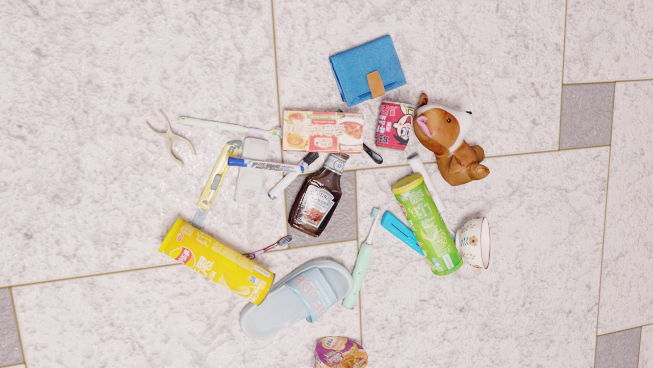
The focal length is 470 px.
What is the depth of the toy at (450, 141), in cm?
94.2
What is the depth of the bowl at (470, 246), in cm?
102.0
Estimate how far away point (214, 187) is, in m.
0.875
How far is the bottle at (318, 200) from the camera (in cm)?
92.7
